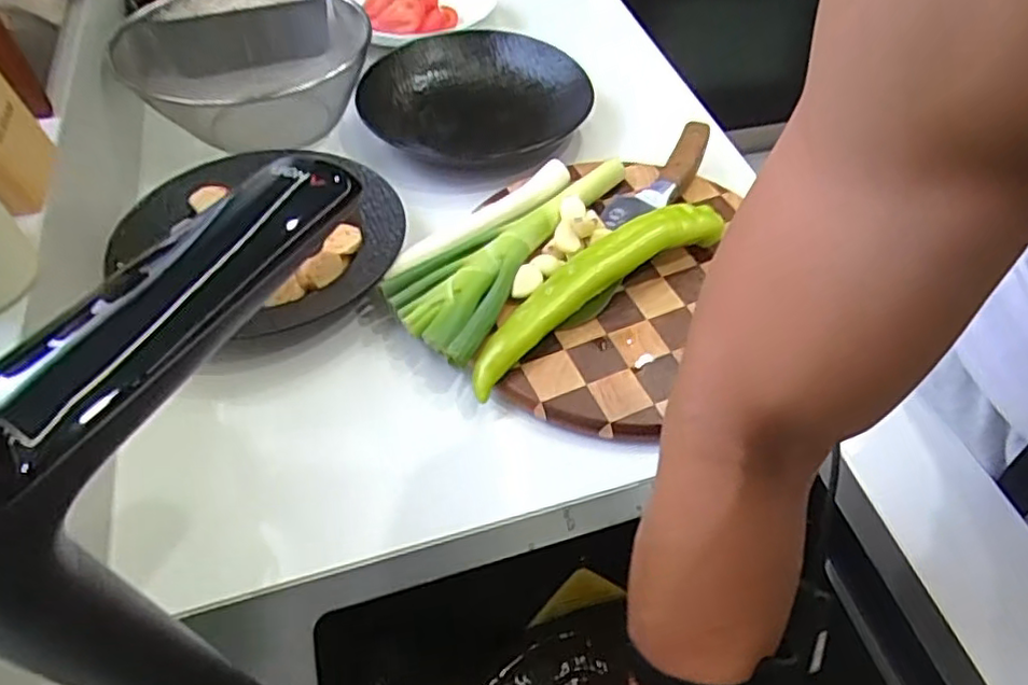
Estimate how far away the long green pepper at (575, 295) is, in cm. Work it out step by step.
Opposite edges: (471, 379), (715, 210)
Real size ≈ 24.2 cm
Size in the image = √((715 - 471)² + (379 - 210)²) = 297 px
Focal length ≈ 680 px
Depth = focal length × real size / size in the image = 680 × 24.2 / 297 = 55.4 cm
